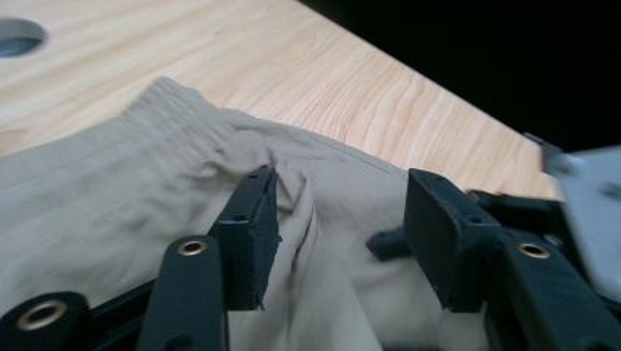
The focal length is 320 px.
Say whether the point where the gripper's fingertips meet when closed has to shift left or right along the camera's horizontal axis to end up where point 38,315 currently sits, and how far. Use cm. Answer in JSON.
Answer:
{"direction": "left", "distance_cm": 5.7}

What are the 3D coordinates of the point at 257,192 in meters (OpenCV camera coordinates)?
(-0.014, 0.005, 0.087)

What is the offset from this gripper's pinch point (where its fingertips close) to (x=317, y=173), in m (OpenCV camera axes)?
(-0.005, -0.008, 0.117)

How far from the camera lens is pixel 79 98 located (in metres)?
0.226

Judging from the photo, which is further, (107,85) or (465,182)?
(465,182)

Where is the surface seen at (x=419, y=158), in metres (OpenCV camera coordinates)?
(0.094, -0.014, 0.270)

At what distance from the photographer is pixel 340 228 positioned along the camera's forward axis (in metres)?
0.210

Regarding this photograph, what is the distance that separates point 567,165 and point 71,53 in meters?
0.324

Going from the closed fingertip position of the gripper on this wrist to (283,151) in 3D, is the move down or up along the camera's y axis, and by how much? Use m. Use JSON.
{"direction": "up", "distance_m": 0.024}

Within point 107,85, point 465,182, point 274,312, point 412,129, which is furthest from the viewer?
point 412,129

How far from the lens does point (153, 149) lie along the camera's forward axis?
217 millimetres

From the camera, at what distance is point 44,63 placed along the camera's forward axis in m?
0.237

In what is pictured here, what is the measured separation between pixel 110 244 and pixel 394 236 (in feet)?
0.534

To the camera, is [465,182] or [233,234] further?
[465,182]

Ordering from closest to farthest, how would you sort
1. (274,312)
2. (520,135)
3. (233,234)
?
(233,234), (274,312), (520,135)

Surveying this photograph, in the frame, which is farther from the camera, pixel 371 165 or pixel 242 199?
pixel 371 165

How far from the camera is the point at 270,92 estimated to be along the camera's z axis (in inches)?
10.78

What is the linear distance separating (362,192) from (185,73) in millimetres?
175

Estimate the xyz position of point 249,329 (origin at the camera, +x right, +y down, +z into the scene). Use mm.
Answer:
(-31, 81, 165)

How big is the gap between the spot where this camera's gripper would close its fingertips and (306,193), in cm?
10.3

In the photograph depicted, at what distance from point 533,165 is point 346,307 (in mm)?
243

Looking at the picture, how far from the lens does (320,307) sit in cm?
17.8

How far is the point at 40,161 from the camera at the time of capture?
19.5cm

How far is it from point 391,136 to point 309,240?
130mm

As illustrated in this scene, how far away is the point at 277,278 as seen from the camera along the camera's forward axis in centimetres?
18.3

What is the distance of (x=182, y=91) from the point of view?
0.252 metres

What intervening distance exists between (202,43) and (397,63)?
0.659 feet
